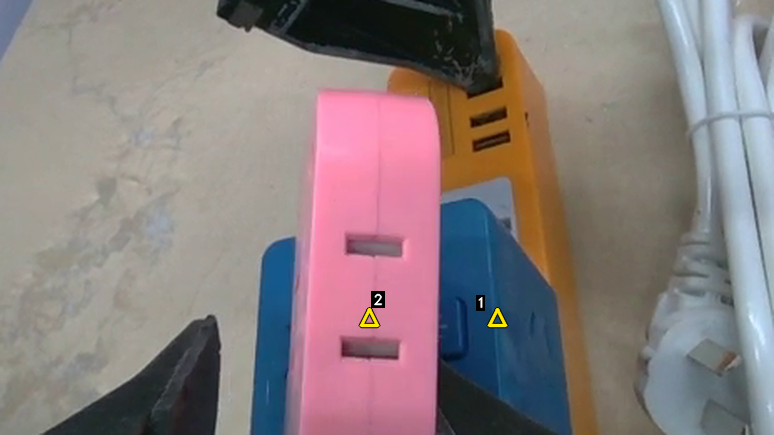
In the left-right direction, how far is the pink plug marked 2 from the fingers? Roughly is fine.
1cm to the right
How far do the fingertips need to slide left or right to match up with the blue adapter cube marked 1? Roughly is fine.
4cm to the right
